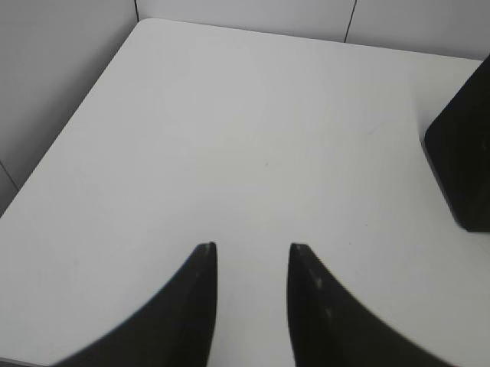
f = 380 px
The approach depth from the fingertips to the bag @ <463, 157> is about 287 millimeters.
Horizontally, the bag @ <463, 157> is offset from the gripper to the right.
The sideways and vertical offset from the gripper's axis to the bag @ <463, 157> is 230 millimeters right and 60 millimeters down.
